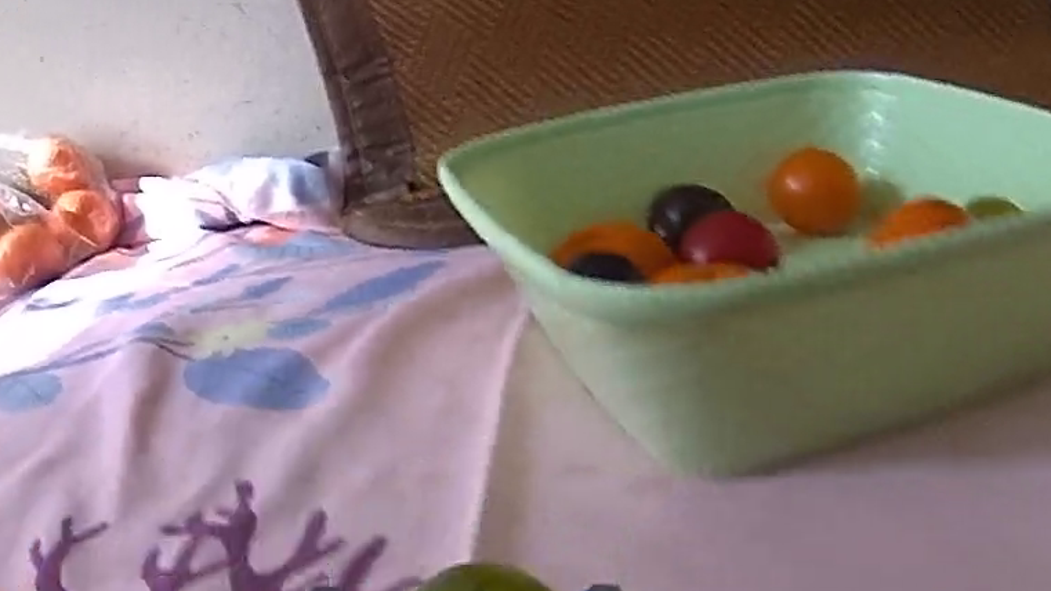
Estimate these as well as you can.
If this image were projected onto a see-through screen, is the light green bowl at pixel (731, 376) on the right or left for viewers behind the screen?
left
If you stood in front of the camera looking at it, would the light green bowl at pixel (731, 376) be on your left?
yes
